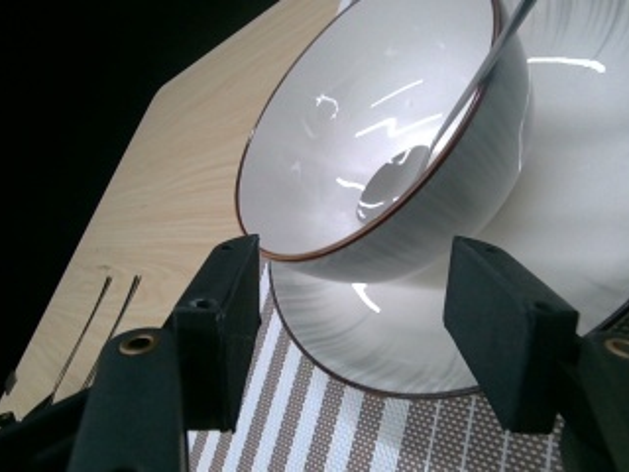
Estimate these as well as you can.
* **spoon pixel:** (394, 181)
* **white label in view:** 0
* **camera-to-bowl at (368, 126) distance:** 191 mm
